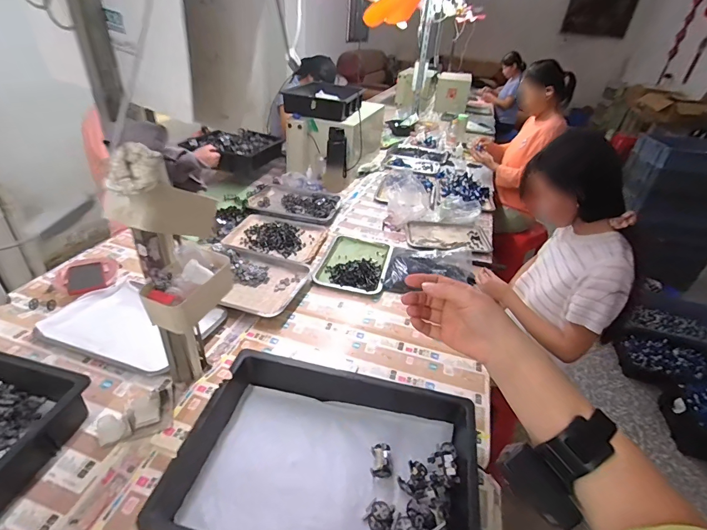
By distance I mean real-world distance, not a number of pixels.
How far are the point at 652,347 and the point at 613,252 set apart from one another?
125.5cm

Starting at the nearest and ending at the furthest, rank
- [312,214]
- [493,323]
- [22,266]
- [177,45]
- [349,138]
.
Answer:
[493,323] < [177,45] < [312,214] < [349,138] < [22,266]

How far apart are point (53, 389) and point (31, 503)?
7.26 inches

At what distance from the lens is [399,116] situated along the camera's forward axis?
8.810 feet

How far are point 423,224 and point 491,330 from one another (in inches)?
42.82

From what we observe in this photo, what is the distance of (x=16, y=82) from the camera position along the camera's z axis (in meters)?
1.462

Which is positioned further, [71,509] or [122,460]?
[122,460]

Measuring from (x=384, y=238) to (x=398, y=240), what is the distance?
0.049 meters

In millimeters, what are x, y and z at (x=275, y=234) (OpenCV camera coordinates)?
(-263, -103, 1259)

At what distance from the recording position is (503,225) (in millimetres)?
1862

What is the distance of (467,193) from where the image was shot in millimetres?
1616

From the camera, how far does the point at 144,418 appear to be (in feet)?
2.183

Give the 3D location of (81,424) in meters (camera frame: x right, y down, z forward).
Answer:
(-0.482, 0.282, 0.658)

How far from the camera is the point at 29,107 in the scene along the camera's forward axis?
5.016 ft

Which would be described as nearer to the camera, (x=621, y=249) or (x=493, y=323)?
(x=493, y=323)

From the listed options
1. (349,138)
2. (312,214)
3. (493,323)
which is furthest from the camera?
(349,138)

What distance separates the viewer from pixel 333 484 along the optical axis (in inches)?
24.48

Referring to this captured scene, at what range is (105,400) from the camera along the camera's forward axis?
708 millimetres

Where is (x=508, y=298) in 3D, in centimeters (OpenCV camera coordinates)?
(42.8, 9.3, 102.3)

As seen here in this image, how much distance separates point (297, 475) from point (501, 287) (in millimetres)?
709

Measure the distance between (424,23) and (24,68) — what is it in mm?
2031

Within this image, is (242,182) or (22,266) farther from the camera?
(22,266)

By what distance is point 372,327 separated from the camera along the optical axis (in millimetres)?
959
